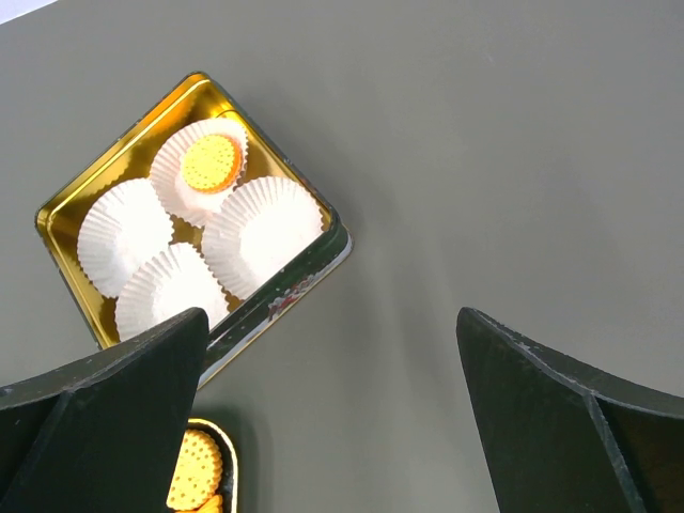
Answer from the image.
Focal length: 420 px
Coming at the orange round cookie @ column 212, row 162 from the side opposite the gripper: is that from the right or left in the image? Left
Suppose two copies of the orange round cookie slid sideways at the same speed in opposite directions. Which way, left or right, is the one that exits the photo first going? Left
